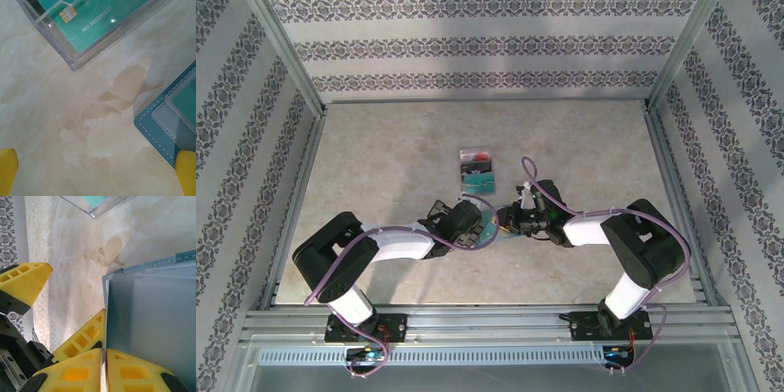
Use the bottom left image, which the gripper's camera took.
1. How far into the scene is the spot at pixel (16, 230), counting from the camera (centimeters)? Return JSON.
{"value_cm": 60.9}
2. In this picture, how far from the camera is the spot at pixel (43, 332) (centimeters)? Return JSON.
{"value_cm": 47.8}
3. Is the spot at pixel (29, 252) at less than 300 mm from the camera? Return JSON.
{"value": false}
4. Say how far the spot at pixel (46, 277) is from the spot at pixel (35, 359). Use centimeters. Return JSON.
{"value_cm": 9.9}
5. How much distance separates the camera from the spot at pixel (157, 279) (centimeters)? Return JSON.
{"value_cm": 9.9}
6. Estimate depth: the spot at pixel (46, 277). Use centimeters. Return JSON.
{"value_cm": 20.9}
